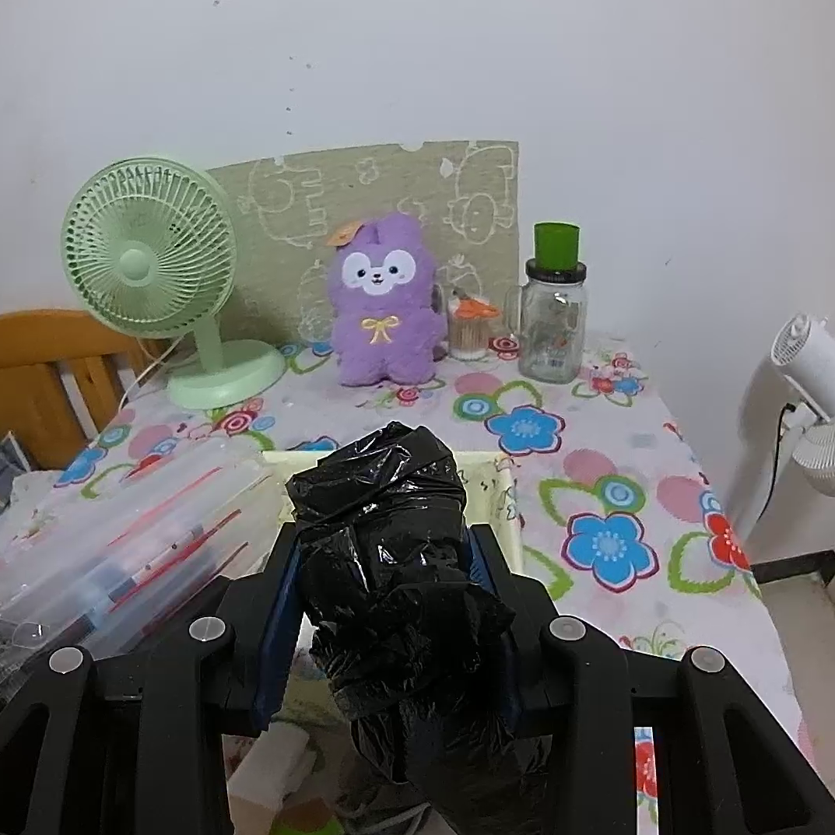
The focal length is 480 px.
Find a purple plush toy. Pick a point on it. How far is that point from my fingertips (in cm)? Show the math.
Where the fingertips would meet: at (389, 548), depth ≈ 12.9 cm
Purple plush toy: at (387, 331), depth ≈ 55.6 cm
Ahead = object depth − fingertip depth = 55.6 − 12.9 = 42.7 cm
Right of the fingertips ≈ 0.1 cm
Down from the fingertips ≈ -13.6 cm
Distance = √(ahead² + right² + down²) = √(42.7² + 0.1² + (-13.6)²) = 44.8 cm
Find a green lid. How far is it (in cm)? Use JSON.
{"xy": [555, 240], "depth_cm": 47.4}
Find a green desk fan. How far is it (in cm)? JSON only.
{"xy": [149, 250], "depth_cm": 42.7}
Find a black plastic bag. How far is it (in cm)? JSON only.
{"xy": [408, 633], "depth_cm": 8.0}
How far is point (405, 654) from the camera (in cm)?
8.1
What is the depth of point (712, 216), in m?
0.532
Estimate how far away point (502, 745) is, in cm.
7.9
